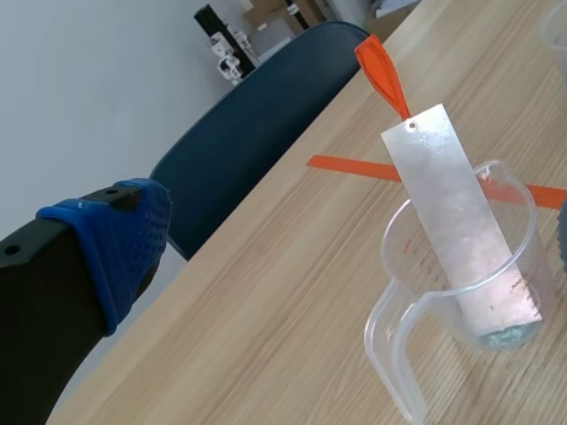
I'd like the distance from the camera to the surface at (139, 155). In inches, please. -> About 64.0 inches
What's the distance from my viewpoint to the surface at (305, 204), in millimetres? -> About 553 millimetres
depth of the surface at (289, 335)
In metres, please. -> About 0.423 metres
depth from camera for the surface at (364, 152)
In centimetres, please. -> About 55.2 centimetres
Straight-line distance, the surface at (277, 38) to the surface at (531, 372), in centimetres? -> About 254.1 centimetres
